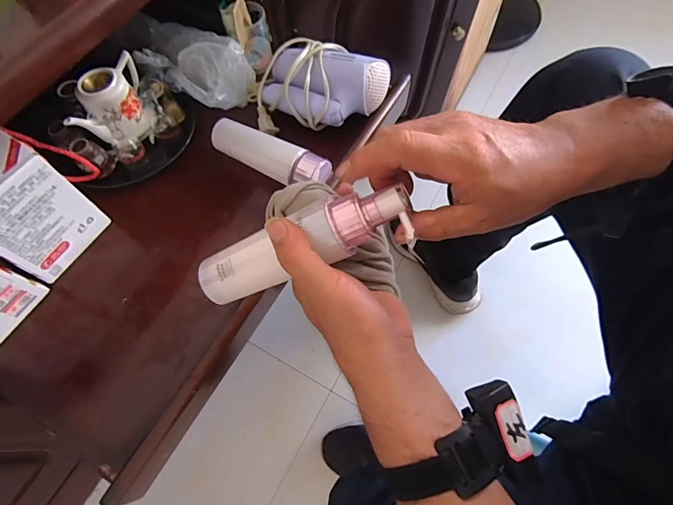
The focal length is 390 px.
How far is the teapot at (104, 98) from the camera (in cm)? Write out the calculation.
Edges: (121, 52), (120, 146)
True size ≈ 12.7 cm
Apparent size = sqrt((121 - 120)^2 + (146 - 52)^2) = 94 px
Depth = focal length * true size / apparent size = 390 * 12.7 / 94 = 52.7 cm
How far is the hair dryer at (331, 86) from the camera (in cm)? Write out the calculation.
Edges: (258, 86), (389, 86)
True size ≈ 17.7 cm
Apparent size = 389 - 258 = 131 px
Depth = focal length * true size / apparent size = 390 * 17.7 / 131 = 52.7 cm
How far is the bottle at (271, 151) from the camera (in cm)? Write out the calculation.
Edges: (212, 130), (328, 179)
True size ≈ 16.1 cm
Apparent size = sqrt((328 - 212)^2 + (179 - 130)^2) = 126 px
Depth = focal length * true size / apparent size = 390 * 16.1 / 126 = 49.8 cm
